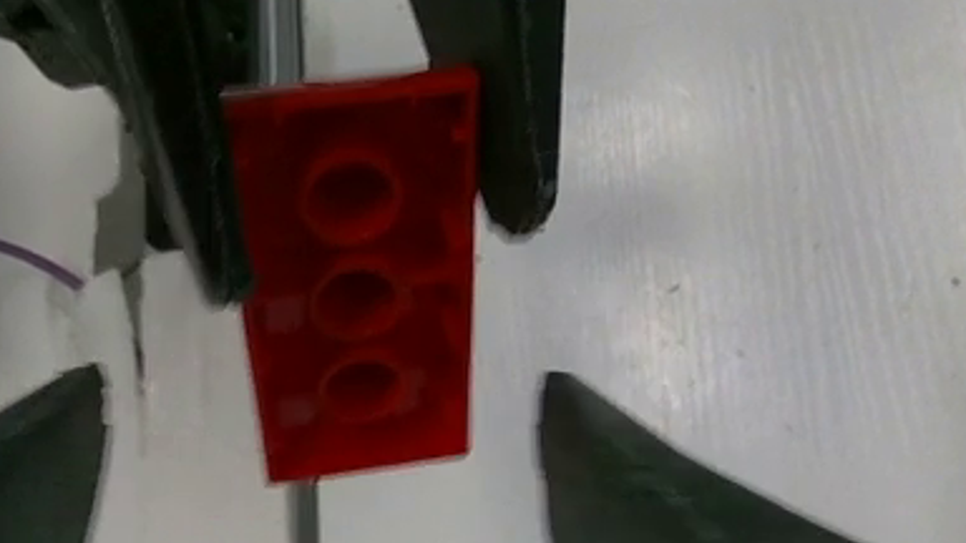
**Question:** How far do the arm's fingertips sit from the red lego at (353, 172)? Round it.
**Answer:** 0.04 m

